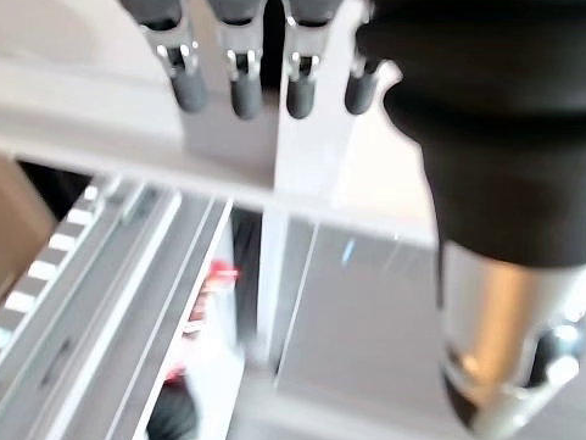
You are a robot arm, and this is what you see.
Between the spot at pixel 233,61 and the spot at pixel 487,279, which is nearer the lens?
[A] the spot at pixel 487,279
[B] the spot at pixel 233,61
[A]

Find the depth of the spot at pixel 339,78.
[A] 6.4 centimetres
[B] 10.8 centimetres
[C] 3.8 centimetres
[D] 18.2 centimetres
[D]

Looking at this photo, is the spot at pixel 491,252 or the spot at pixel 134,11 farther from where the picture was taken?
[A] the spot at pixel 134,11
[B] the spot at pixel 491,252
[A]

